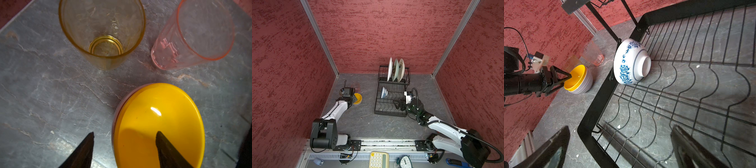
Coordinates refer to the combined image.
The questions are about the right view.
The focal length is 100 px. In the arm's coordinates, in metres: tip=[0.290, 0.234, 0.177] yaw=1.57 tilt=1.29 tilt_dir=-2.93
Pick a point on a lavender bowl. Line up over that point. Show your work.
Lavender bowl: at (587, 81)
Spot straight below the gripper: (669, 154)
Error right in the image ≈ -0.222 m
Error up in the image ≈ 0.227 m
Image right, in the arm's axes = (cos(yaw), sin(yaw)) = (cos(1.57), sin(1.57)) = (0.001, 1.000)
Image up, in the arm's axes = (-sin(yaw), cos(yaw)) = (-1.000, 0.001)
Move = error right × image right + error up × image up = -0.222 × (0.001, 1.000) + 0.227 × (-1.000, 0.001) = (-0.227, -0.222) m
Goal = tip + move = (0.290, 0.234) + (-0.227, -0.222) = (0.063, 0.012) m
Distance to move = √((-0.227)² + (-0.222)²) = 0.318 m
Lined up before moving (within 0.02 m)? 0.318 ≥ 0.02, so no
